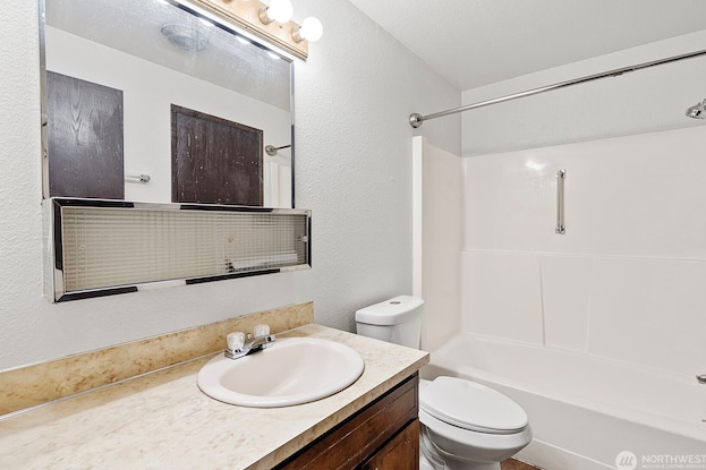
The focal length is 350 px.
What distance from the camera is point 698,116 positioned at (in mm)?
1783

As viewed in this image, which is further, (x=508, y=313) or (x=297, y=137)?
(x=508, y=313)

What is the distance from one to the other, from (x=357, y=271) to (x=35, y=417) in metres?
1.20

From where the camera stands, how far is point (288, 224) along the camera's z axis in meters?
1.36

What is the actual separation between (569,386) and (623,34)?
220 centimetres

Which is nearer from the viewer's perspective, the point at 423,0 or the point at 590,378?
the point at 423,0

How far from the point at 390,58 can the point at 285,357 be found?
1685 millimetres

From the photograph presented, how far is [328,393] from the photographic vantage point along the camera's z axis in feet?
2.72

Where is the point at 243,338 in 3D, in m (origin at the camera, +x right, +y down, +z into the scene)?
(-0.34, 0.32, 1.07)

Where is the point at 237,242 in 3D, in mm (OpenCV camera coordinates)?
(-393, 27, 1193)

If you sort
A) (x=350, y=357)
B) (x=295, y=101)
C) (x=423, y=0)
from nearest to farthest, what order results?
1. (x=350, y=357)
2. (x=295, y=101)
3. (x=423, y=0)

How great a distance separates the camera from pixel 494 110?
2762 millimetres

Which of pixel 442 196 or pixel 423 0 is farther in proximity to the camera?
pixel 442 196

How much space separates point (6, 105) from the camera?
0.77 m

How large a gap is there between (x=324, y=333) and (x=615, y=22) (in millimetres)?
2294

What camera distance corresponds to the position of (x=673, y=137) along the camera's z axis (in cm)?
205

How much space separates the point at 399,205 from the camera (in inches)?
80.7

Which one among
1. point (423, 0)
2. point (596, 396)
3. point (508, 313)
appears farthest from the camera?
point (508, 313)

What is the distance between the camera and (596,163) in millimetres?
2293

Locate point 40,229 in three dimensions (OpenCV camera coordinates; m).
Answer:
(-0.71, -0.01, 0.81)

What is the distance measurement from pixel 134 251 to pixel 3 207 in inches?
10.5

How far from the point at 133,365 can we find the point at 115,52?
2.70 feet

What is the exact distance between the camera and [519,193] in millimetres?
2578
